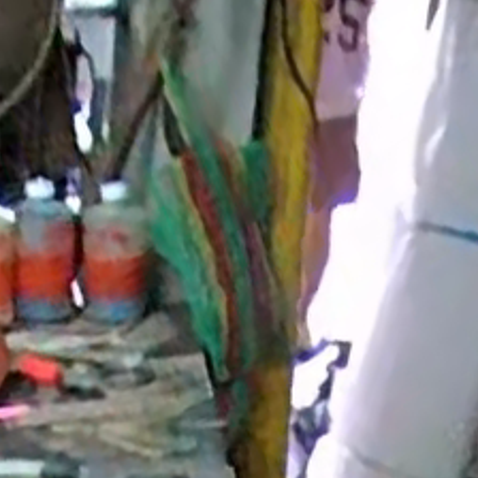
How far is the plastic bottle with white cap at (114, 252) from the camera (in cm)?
142.7
